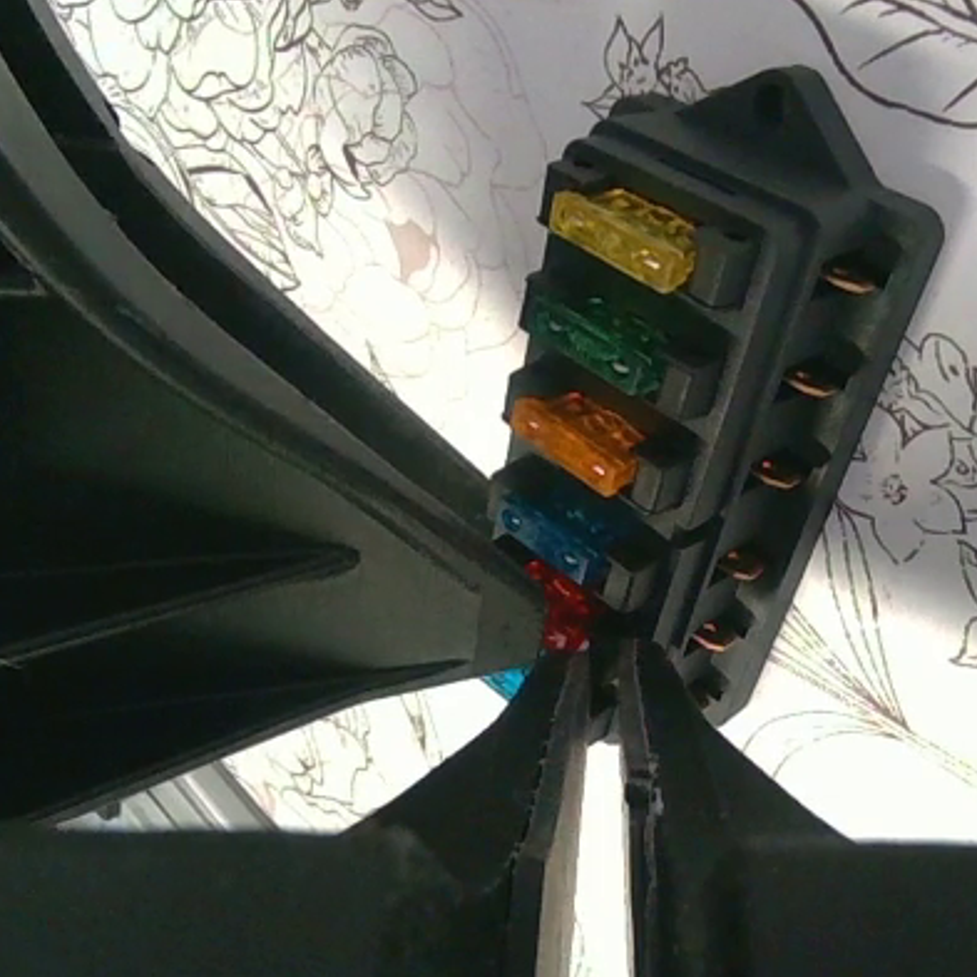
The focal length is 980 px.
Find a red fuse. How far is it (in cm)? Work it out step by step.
Position in the image: (573, 607)
Endpoints: (559, 571), (577, 649)
Span in the image = √((577 - 559)² + (649 - 571)²) = 80 px
True span ≈ 1.2 cm
Distance = focal length · true span / span in the image = 980 · 1.2 / 80 = 14.7 cm
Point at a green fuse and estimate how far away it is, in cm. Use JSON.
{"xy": [595, 334], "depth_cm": 12.9}
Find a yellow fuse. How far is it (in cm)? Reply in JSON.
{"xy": [635, 234], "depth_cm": 11.8}
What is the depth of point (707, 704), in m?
0.164
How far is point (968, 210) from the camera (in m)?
0.125
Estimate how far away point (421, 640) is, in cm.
13.5
